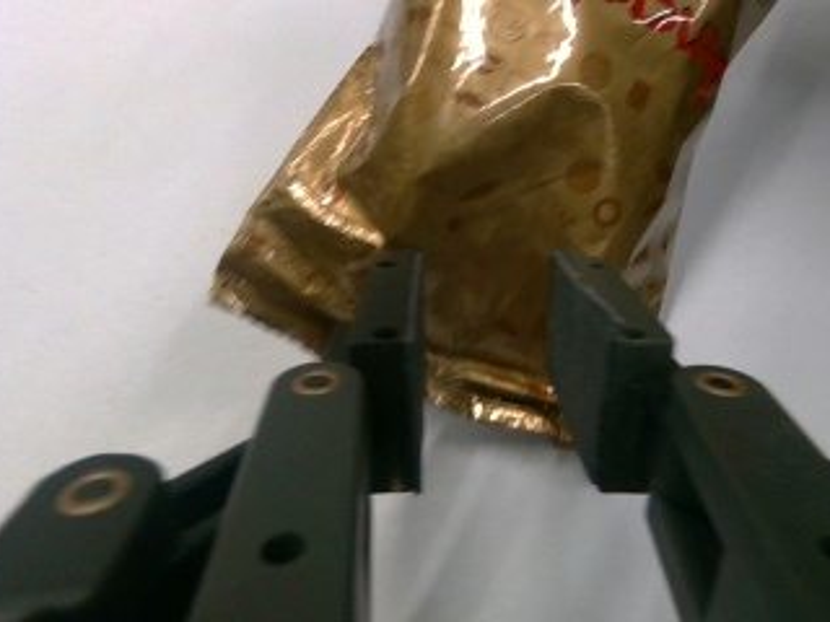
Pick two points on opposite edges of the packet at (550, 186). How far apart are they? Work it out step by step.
Real span ~ 7.6 cm
Edge pixels: (336, 91), (670, 240)
Apparent span = sqrt((670 - 336)**2 + (240 - 91)**2) = 366 px
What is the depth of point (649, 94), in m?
0.101
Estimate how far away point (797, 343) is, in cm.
13.7
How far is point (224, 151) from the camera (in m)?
0.179
